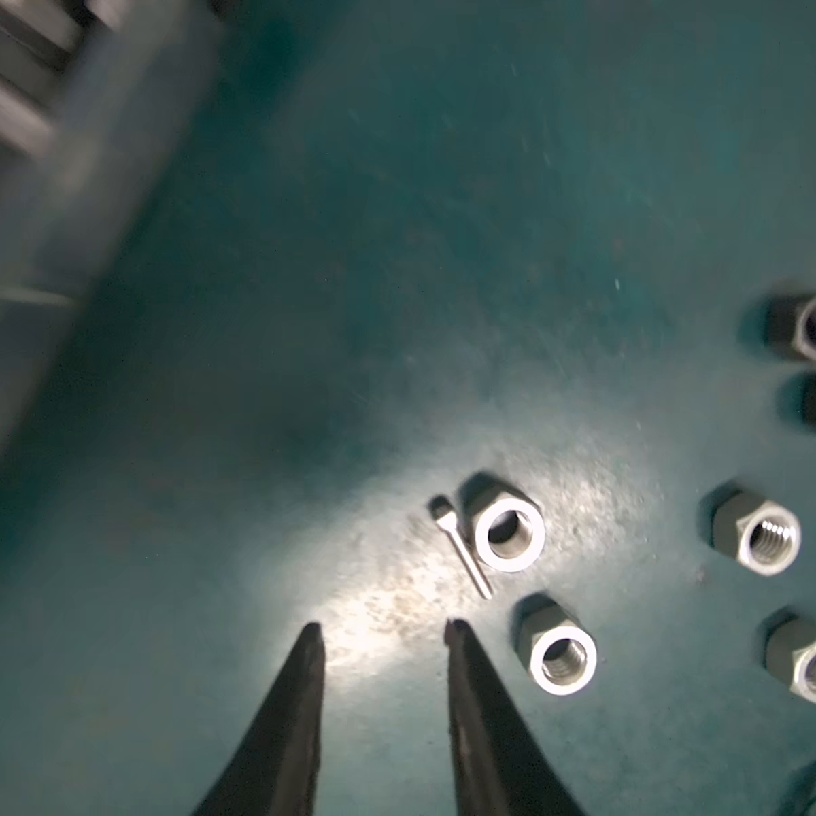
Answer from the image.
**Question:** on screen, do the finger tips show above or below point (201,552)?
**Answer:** Below

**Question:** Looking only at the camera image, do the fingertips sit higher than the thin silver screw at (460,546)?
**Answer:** No

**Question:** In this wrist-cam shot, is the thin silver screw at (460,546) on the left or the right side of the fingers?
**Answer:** Right

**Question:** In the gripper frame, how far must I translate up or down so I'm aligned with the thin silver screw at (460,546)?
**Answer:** Down 2.8 centimeters

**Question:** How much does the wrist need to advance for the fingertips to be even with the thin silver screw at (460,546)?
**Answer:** 6.0 centimeters

